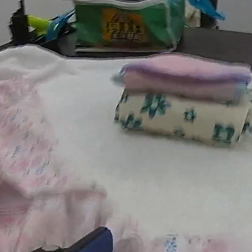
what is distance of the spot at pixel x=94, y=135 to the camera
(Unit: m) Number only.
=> 0.400
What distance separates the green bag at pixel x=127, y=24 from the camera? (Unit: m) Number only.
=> 0.728
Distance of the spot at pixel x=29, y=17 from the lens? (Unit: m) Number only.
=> 0.930
